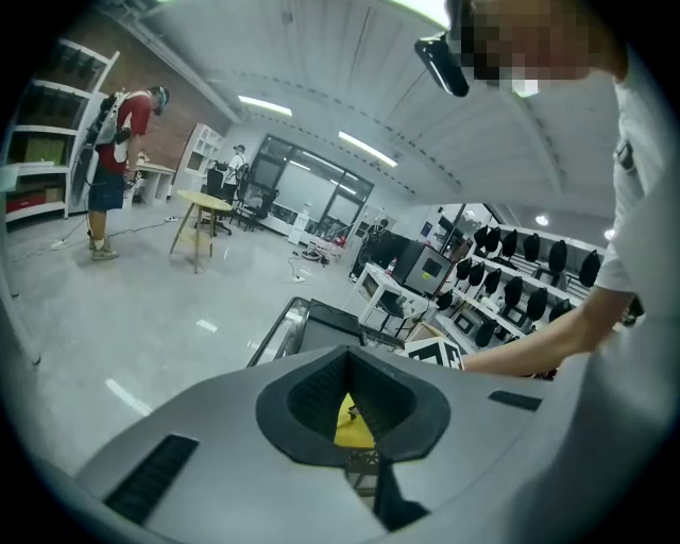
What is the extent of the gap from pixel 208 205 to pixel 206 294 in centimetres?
80.6

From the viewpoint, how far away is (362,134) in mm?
2618

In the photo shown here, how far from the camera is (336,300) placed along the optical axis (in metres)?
2.38

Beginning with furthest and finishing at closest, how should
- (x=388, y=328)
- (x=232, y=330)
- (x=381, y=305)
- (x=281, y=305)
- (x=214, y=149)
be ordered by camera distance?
(x=214, y=149) > (x=388, y=328) > (x=381, y=305) > (x=281, y=305) > (x=232, y=330)

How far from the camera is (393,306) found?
189.1 centimetres

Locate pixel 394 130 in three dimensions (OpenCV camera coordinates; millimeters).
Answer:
(848, -2321, 2086)

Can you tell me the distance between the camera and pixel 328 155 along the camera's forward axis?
384.1cm

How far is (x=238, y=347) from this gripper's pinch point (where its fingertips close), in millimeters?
1207

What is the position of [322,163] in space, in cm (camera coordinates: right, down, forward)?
(-58.3, -298.9, 396.8)

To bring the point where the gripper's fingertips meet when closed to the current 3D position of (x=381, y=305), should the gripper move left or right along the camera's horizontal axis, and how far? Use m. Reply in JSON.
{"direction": "right", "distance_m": 0.468}

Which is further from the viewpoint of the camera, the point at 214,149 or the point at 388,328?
the point at 214,149

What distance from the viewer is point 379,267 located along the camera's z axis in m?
1.98

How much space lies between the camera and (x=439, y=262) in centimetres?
147.5

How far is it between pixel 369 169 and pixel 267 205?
2921 mm

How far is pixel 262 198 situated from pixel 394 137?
367.2 cm

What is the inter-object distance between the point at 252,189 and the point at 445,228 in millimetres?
6385

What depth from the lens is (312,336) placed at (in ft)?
1.41

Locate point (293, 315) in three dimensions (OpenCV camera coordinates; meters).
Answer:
(-0.187, 0.170, 0.578)

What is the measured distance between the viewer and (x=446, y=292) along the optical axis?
1.59 meters

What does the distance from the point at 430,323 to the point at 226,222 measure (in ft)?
13.89

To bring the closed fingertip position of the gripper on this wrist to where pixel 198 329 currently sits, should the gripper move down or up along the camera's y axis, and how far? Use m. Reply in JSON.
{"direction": "down", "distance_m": 0.361}

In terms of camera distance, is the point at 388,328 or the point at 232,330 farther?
the point at 388,328

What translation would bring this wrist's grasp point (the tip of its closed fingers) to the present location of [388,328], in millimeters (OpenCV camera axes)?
(668, 833, 2173)

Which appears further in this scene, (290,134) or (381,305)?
(290,134)

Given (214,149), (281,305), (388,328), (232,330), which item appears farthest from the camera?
(214,149)

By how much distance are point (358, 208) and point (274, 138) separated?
3.21m

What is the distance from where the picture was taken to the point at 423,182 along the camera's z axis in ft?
10.79
